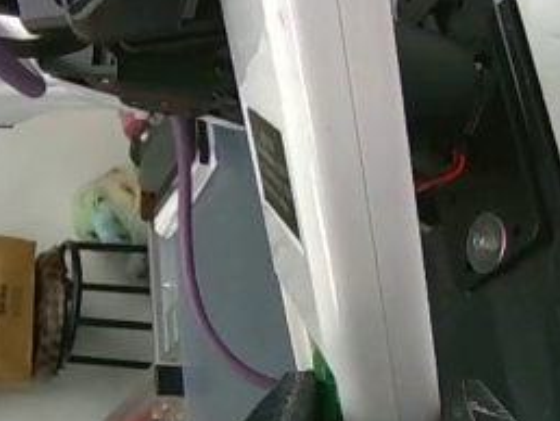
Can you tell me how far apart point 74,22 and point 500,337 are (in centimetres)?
29.0

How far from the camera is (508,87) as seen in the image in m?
0.422

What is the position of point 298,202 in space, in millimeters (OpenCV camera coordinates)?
(3, -1, 123)

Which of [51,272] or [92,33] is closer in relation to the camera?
[92,33]

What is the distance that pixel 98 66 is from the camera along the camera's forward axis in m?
0.341

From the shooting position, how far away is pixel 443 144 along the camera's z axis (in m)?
0.435

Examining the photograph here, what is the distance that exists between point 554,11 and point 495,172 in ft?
0.269

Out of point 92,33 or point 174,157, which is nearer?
point 92,33

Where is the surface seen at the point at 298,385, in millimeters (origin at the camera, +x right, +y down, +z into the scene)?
(3, 28, 136)

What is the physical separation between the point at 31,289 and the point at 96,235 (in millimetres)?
285

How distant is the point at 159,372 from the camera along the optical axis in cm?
81.8

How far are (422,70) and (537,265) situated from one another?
0.109m

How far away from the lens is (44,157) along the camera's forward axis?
9.068ft

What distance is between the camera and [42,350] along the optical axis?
2256 mm

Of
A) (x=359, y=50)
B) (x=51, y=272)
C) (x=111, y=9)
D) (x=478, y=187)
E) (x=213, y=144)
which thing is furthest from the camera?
(x=51, y=272)

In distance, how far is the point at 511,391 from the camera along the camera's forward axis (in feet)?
1.291

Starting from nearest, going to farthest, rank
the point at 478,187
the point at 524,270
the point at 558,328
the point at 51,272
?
the point at 558,328 → the point at 524,270 → the point at 478,187 → the point at 51,272

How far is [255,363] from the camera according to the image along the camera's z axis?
0.677 metres

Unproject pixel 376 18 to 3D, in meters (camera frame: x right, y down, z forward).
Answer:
(0.013, -0.025, 0.116)

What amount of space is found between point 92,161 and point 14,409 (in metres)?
0.830

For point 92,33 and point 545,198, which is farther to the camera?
point 545,198

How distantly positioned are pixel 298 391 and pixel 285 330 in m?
0.500

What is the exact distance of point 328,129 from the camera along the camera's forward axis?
117 millimetres
